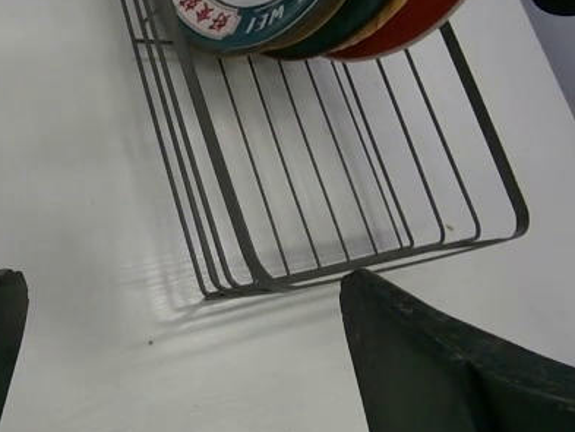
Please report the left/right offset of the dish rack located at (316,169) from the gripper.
9.9 centimeters to the right, roughly.

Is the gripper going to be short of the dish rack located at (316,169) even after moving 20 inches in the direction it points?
Nope

